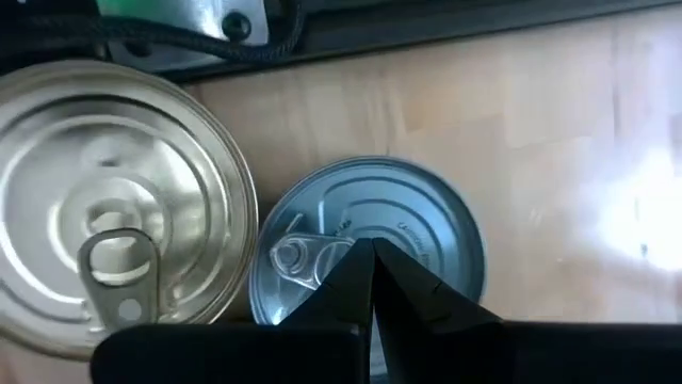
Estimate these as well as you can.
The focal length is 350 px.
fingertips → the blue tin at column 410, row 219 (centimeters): 3.5
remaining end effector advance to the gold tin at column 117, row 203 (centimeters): 2.3
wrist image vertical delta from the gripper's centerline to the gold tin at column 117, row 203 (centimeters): up: 0.9
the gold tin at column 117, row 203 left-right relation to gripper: left
